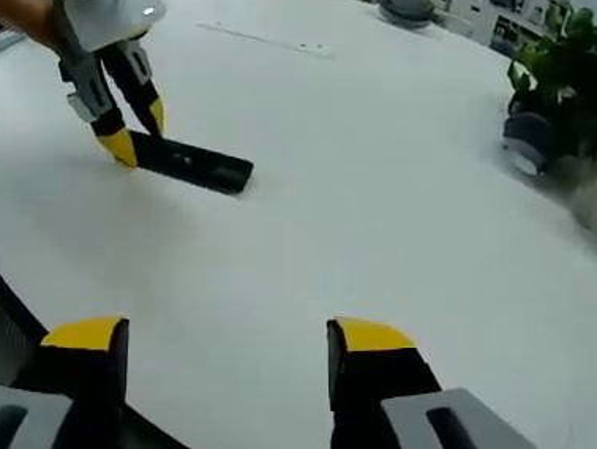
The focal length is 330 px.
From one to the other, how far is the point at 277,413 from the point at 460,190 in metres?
0.307

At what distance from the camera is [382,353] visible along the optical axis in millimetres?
98

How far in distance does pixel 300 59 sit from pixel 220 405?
0.517 metres

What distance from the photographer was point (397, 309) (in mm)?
259

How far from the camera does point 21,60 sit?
0.422 meters

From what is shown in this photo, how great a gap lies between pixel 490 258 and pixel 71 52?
0.435 meters

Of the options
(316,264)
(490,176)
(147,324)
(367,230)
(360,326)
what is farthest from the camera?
(490,176)

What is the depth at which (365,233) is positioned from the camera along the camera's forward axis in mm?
303

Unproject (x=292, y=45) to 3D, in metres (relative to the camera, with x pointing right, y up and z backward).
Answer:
(0.001, 0.328, -0.554)

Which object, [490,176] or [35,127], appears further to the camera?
[490,176]

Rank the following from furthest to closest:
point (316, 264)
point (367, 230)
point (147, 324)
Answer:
1. point (367, 230)
2. point (316, 264)
3. point (147, 324)

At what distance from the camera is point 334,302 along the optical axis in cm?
25.5

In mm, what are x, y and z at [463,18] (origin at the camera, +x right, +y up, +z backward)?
(1322, 1409, -1905)

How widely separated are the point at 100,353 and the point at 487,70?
91.8 centimetres

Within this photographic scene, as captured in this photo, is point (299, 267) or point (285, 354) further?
point (299, 267)

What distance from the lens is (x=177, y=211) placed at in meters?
0.281

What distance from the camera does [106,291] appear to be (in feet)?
0.723

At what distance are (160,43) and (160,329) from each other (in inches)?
20.49

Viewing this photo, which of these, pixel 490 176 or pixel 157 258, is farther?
pixel 490 176

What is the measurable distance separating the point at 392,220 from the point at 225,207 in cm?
16.0

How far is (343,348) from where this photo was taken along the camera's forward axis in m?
0.102

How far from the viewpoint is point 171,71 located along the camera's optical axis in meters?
0.434

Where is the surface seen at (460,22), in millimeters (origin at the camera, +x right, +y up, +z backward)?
(1199, 1278, -1790)
